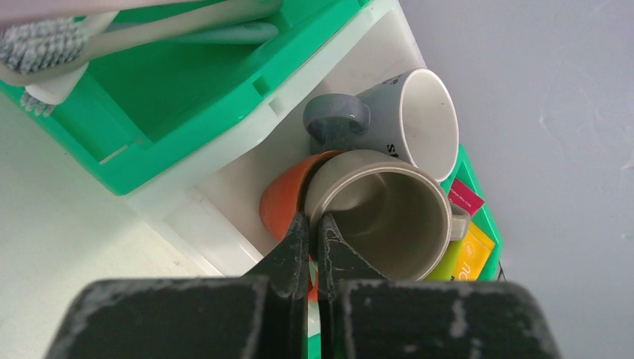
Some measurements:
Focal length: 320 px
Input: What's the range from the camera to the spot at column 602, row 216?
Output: 14.5 in
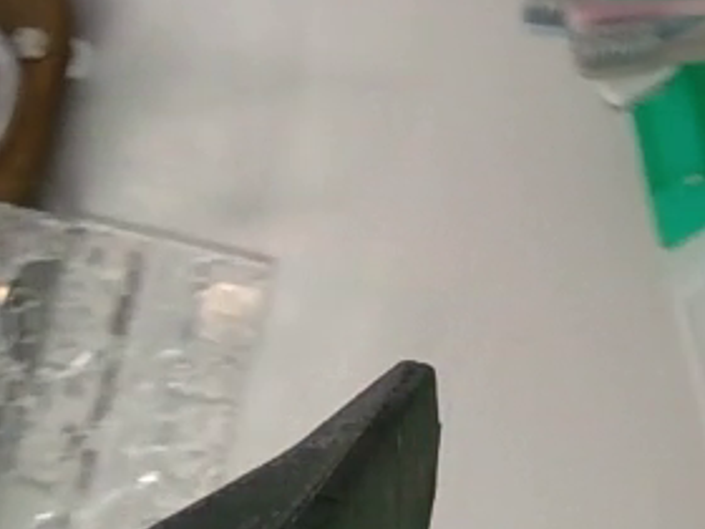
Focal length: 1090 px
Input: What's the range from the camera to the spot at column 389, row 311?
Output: 14.9 in
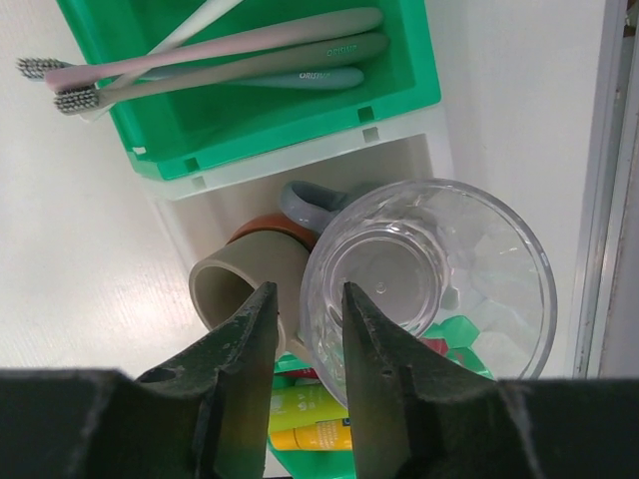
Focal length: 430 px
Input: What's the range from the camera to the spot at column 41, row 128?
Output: 11.2 in
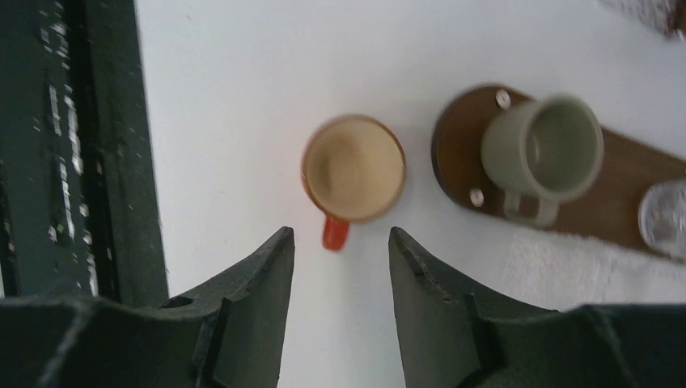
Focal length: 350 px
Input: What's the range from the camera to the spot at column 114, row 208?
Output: 8.8 in
